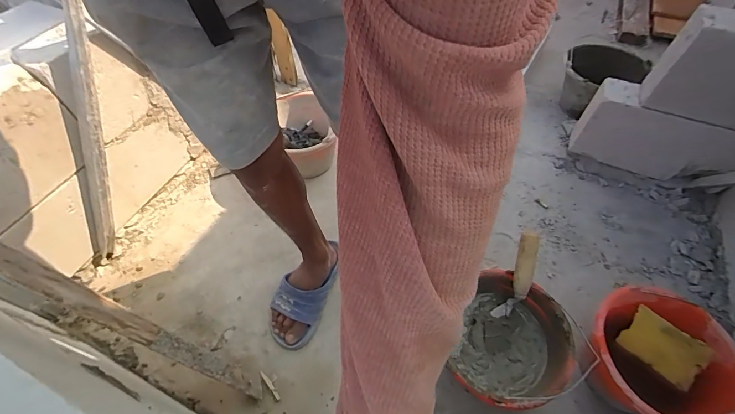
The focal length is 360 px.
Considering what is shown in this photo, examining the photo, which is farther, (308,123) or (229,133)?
(308,123)

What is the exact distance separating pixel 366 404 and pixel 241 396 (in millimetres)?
617

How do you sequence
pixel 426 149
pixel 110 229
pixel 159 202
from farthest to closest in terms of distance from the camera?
pixel 159 202 > pixel 110 229 > pixel 426 149

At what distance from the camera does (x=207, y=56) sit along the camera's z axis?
396mm

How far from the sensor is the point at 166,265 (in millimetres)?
888

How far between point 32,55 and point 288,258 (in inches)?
24.79

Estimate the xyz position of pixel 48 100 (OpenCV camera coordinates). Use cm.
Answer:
(-58.4, -19.5, 65.4)

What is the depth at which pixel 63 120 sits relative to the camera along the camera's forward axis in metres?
0.687

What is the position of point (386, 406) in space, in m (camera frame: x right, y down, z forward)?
(0.011, 0.116, 0.208)

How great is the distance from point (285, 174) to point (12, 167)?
512 millimetres

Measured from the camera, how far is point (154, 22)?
0.359m

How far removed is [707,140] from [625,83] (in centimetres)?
21.4

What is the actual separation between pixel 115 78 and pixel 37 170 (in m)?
0.234

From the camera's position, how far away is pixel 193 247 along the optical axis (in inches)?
36.12

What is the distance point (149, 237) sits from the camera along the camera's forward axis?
0.928 metres

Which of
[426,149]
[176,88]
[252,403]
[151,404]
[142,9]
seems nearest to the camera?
[426,149]

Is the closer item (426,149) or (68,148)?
(426,149)

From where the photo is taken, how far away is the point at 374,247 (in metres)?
0.181

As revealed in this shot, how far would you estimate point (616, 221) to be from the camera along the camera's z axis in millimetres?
923

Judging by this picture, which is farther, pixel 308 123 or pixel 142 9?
pixel 308 123

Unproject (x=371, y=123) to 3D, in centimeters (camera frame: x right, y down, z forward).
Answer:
(0.2, -3.5, 15.0)

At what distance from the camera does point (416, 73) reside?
12.6 cm

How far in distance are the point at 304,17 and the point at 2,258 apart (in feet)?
1.541
